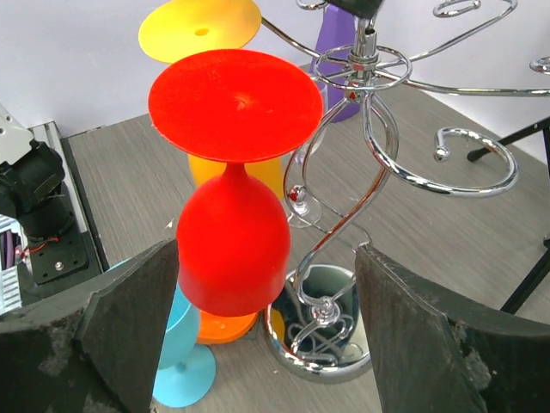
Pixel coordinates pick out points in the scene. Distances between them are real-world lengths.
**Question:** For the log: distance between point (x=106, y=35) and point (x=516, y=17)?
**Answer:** ~73.3 centimetres

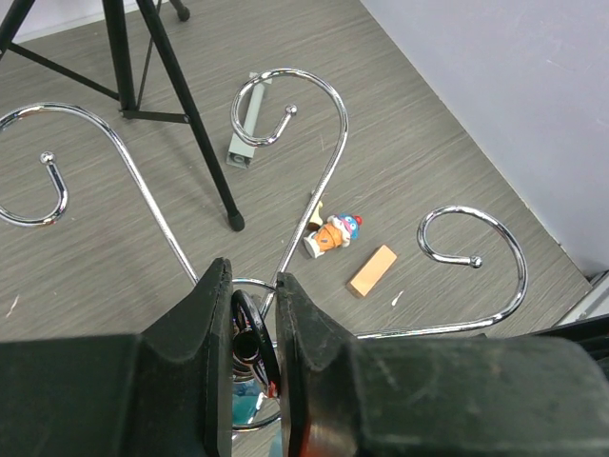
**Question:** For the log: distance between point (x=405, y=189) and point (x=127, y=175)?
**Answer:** ~38.4 centimetres

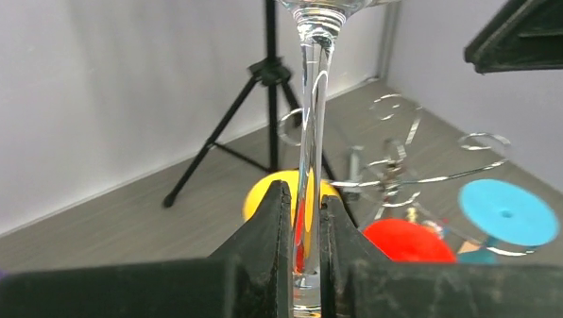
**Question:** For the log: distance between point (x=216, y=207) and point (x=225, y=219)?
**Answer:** ~3.6 centimetres

